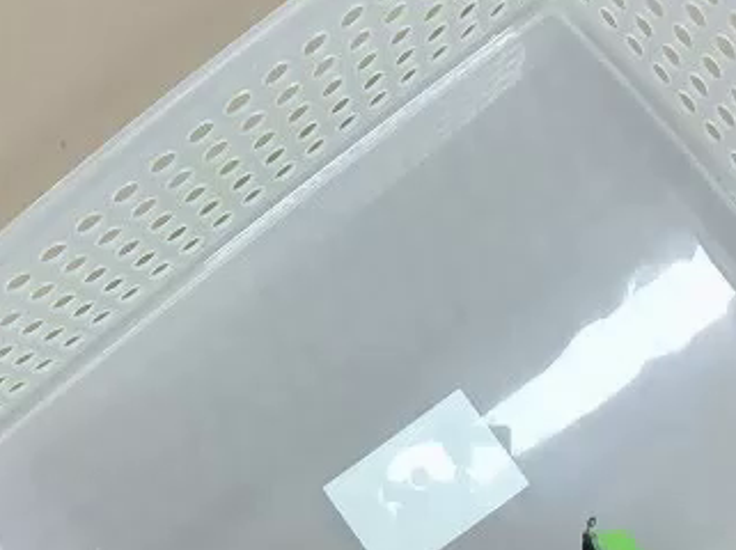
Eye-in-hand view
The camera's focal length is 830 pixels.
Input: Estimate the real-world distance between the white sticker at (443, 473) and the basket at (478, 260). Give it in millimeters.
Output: approx. 64 millimeters
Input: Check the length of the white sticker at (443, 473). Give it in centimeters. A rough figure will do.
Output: approx. 5 centimeters
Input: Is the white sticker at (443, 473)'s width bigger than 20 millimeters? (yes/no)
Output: yes
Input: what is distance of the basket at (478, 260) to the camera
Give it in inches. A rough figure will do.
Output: approx. 10 inches
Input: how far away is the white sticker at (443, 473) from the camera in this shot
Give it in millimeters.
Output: approx. 239 millimeters
